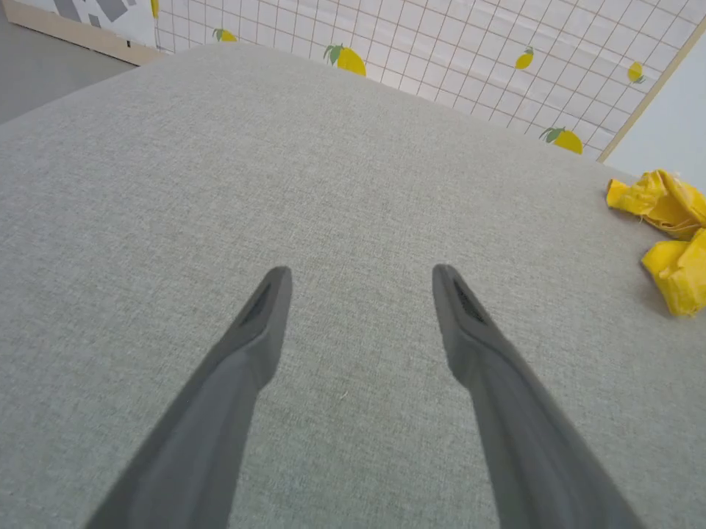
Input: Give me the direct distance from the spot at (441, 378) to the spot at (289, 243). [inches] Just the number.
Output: 4
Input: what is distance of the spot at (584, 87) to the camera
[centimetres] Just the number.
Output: 79
